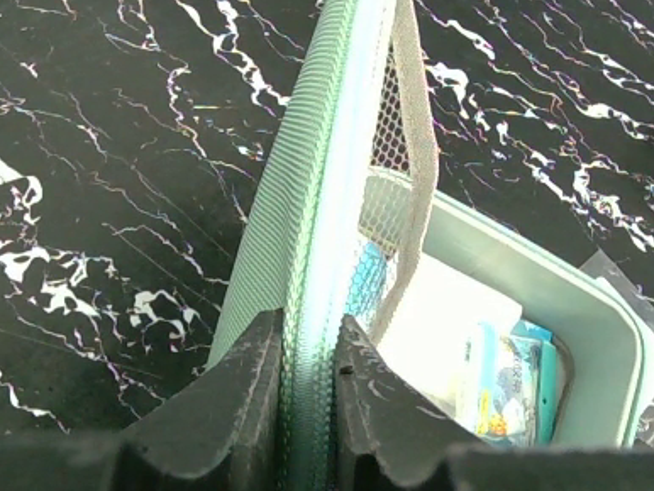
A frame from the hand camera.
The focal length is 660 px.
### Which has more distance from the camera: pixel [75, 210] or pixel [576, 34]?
pixel [576, 34]

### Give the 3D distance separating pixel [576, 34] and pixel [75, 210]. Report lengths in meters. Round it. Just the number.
0.48

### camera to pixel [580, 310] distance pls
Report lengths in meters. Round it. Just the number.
0.43

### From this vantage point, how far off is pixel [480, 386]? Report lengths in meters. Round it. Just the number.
0.40

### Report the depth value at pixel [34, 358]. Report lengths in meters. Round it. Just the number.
0.40

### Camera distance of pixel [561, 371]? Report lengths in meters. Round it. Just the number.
0.46

